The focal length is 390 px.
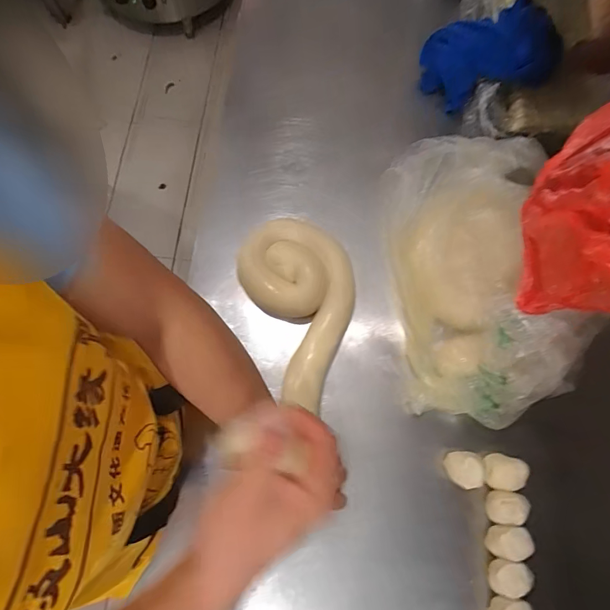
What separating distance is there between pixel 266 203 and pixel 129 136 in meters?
1.120

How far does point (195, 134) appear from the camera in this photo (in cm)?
145.8

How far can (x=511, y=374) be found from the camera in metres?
0.503

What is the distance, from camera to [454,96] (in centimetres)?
67.8

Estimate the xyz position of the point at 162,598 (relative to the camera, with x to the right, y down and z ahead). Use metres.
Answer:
(-0.093, 0.192, 0.252)

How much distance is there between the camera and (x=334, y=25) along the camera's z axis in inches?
37.91

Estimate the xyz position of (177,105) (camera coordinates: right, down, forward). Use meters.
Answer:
(-0.488, -0.766, 1.479)

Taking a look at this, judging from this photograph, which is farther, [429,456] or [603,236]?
[429,456]

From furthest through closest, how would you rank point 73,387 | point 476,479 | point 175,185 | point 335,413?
1. point 175,185
2. point 335,413
3. point 476,479
4. point 73,387

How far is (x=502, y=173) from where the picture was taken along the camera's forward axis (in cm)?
55.8

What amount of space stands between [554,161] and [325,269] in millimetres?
310

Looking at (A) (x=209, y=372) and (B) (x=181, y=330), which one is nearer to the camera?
(B) (x=181, y=330)

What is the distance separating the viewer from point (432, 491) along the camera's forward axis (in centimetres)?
55.3

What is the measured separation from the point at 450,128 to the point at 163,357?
25.51 inches

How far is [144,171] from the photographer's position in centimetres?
147.0

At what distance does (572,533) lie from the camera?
620mm

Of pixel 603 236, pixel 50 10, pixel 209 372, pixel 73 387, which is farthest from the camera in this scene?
pixel 50 10

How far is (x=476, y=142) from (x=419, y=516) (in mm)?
564

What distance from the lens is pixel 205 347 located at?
0.389m

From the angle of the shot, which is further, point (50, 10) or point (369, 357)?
point (50, 10)

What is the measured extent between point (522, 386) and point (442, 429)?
13.9cm

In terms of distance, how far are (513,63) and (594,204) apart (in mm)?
457

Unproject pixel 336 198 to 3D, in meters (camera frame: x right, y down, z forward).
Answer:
(0.055, -0.182, 0.660)
